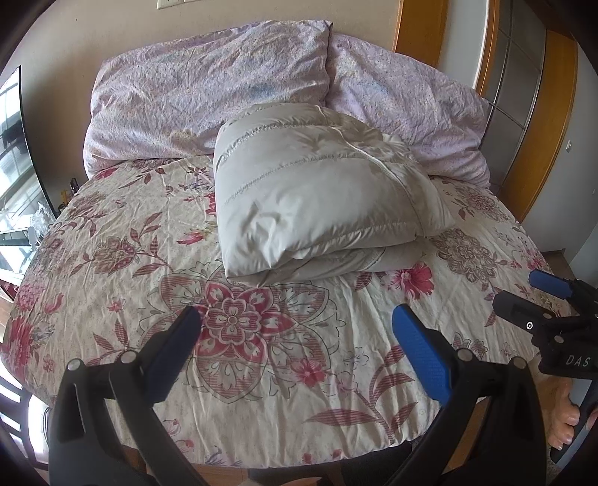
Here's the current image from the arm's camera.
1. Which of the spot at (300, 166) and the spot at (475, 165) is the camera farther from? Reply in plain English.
The more distant is the spot at (475, 165).
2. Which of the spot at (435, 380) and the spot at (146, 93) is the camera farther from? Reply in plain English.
The more distant is the spot at (146, 93).
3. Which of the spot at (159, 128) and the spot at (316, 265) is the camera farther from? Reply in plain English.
The more distant is the spot at (159, 128).
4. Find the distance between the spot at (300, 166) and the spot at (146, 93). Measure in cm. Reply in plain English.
I get 47.5 cm.
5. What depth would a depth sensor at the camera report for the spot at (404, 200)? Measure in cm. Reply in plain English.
The camera is 22.8 cm from the spot at (404, 200).
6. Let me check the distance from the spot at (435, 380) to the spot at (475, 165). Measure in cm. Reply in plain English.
70.6 cm or so.
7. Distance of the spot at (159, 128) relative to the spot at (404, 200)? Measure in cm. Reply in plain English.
Roughly 49.3 cm.
